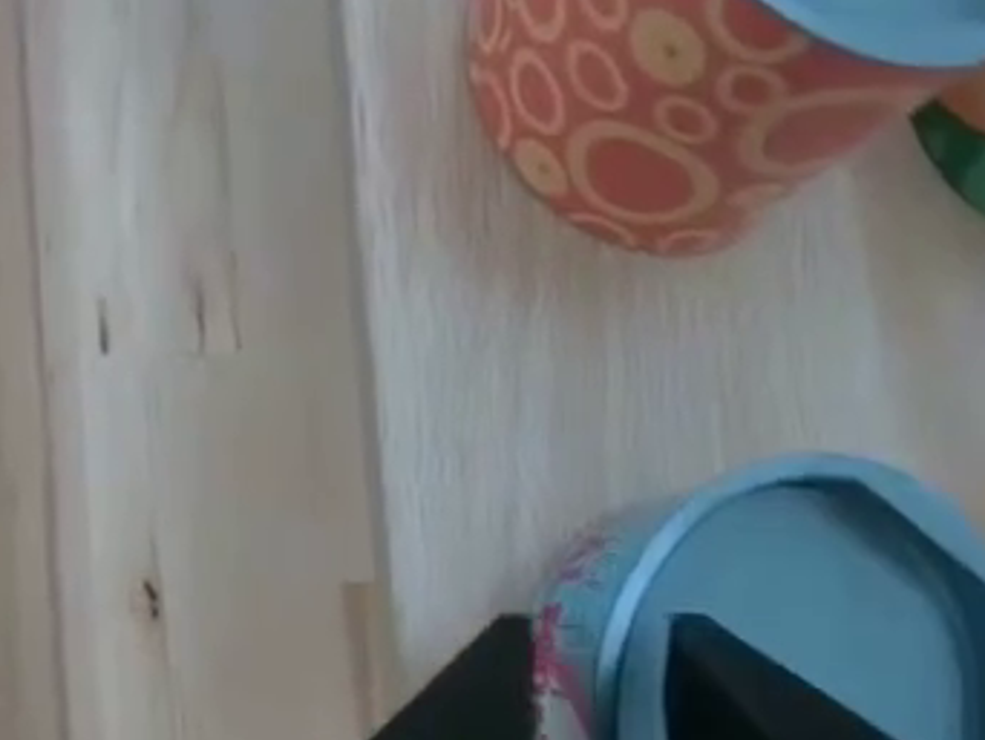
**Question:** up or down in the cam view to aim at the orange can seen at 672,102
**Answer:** up

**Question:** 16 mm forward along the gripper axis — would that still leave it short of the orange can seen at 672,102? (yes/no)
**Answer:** yes

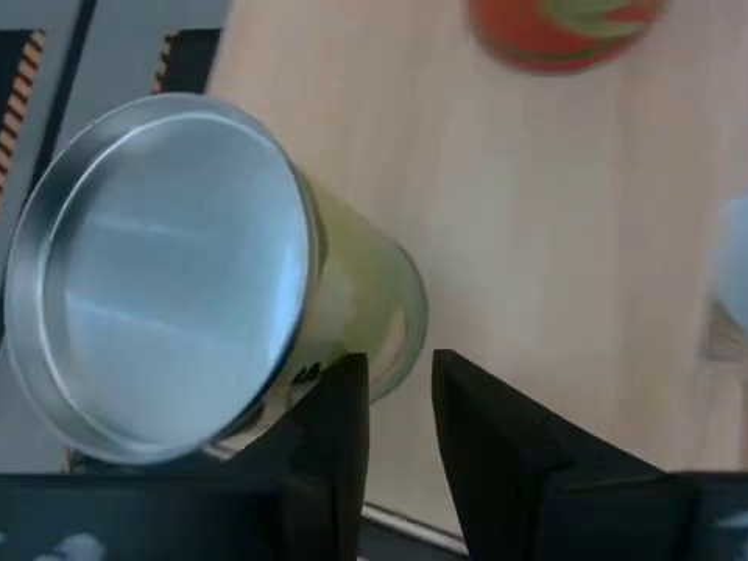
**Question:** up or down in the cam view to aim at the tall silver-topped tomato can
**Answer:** up

